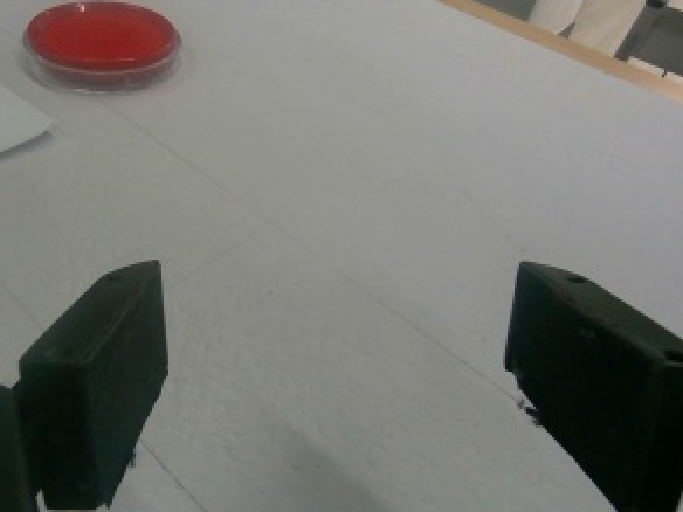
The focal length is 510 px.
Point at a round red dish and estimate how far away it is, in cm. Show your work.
Pixel: (104, 43)
Opposite edges: (26, 42), (178, 42)
Size in pixels = 178 - 26 = 152 px
Real size ≈ 7.5 cm
Depth = focal length × real size / size in pixels = 510 × 7.5 / 152 = 25.2 cm
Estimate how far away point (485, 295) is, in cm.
19.4
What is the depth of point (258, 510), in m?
0.132
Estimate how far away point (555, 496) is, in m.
0.144
